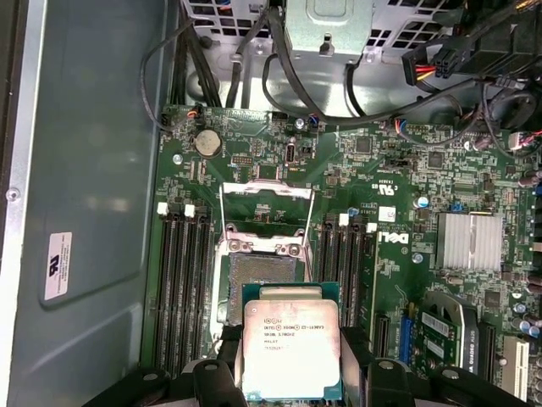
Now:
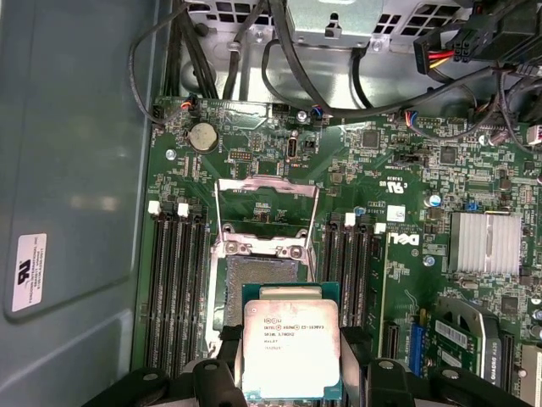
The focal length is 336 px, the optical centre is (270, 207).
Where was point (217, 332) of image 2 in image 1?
[220, 325]
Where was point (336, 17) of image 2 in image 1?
[329, 38]
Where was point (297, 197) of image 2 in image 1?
[295, 199]
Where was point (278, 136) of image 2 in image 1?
[277, 142]
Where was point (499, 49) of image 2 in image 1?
[479, 64]
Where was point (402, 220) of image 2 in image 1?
[393, 220]
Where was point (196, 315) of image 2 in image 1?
[202, 309]
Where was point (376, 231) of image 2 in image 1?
[368, 231]
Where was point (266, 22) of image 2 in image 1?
[266, 36]
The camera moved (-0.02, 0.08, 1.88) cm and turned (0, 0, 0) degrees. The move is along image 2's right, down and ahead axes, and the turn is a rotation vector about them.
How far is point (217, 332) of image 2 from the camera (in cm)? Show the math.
In image 1: (220, 325)
Lens distortion: small
Corrected for the turn = (220, 325) rotated by (0, 0, 0) degrees = (220, 325)
Shift in y = 325 - 332 = -7 px, too small to triangulate
Estimated depth ≈ 24.2 cm
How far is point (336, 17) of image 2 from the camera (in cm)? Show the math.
In image 1: (329, 38)
Lens distortion: small
Corrected for the turn = (329, 38) rotated by (0, 0, 0) degrees = (329, 38)
Shift in y = 38 - 17 = 21 px
Pixels from centre = 38 - 207 = -169 px
Depth = (focal length * move down - pixels from centre * move ahead) / shift = (336 * 0.08 - (-169) * 1.88) / 21 = (26.88 - (-317.72)) / 21 = 344.6 / 21 = 16.4 cm
